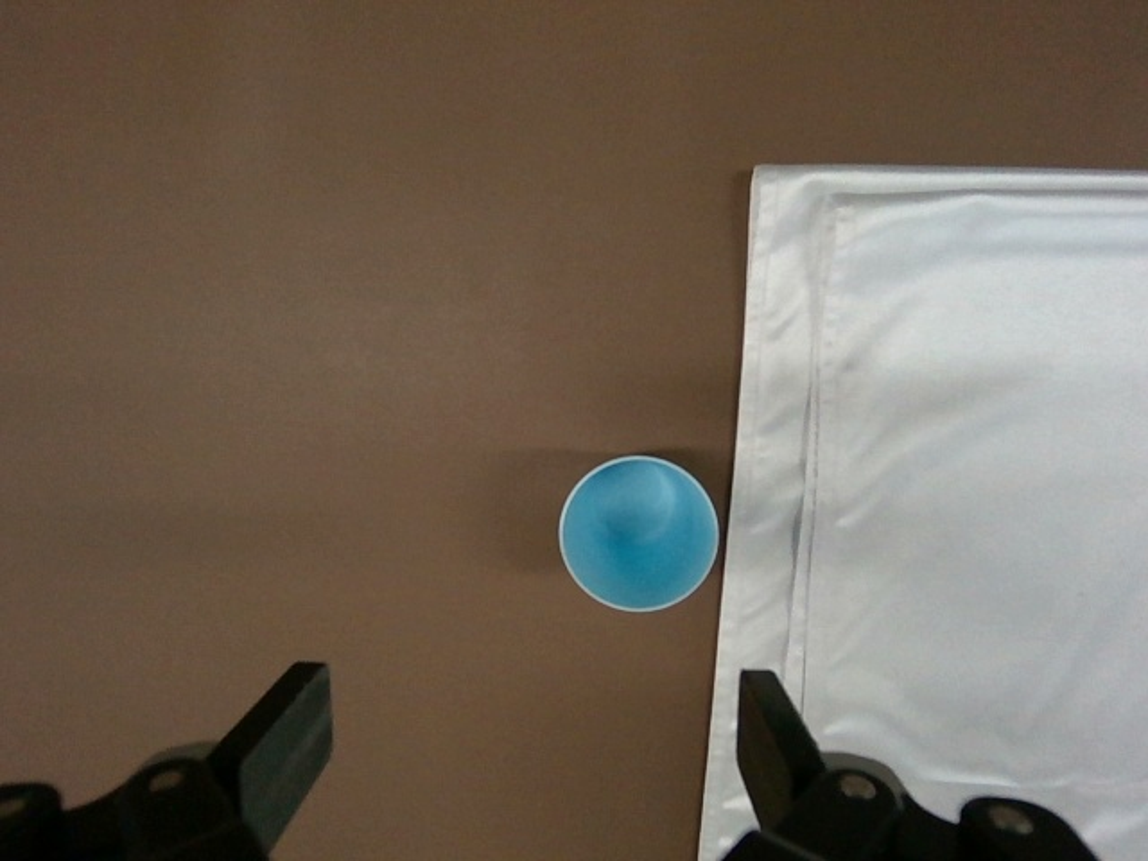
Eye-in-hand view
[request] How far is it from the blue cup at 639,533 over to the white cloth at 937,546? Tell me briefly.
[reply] ~0.178 metres
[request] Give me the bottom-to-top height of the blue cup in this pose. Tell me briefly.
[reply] It's 0.069 metres tall.
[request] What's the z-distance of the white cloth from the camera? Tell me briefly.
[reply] It's about 0.413 metres away.
